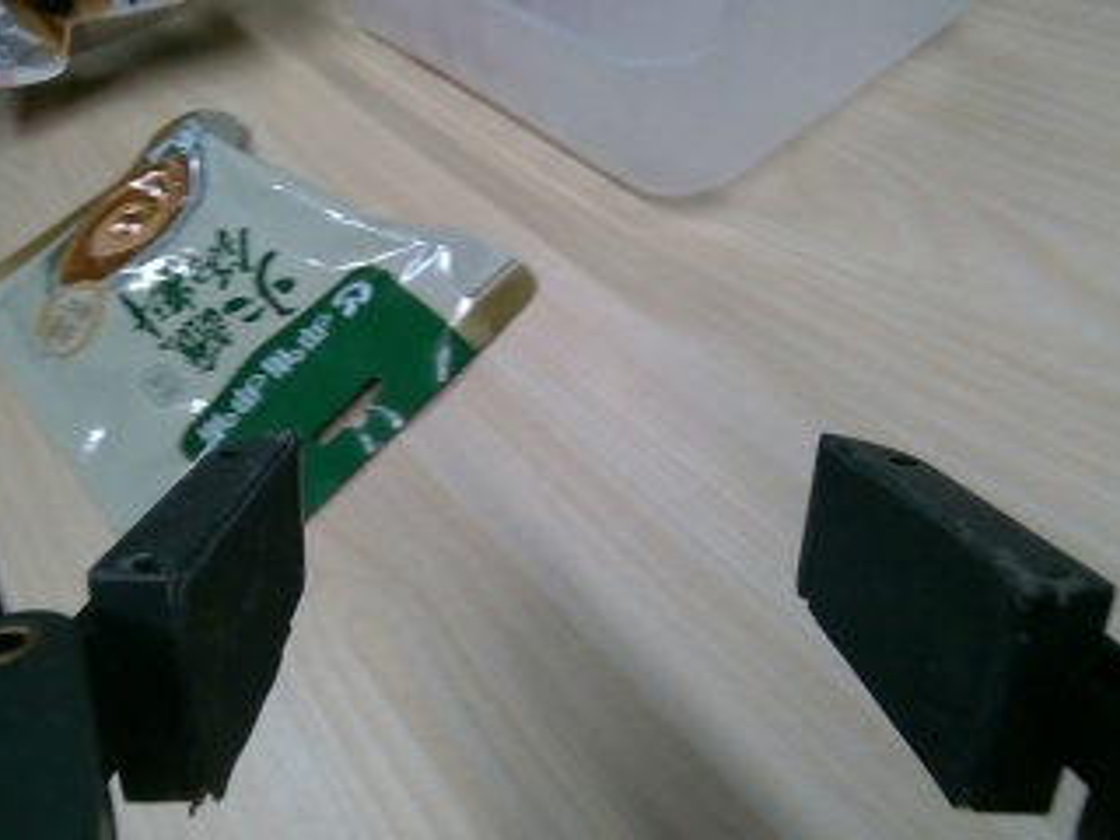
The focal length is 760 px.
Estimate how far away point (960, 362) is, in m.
0.17
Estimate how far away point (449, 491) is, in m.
0.18
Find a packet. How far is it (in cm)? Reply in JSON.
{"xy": [218, 306], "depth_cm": 23.1}
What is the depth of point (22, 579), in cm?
20.0
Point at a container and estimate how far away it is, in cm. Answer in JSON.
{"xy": [673, 85], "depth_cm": 18.0}
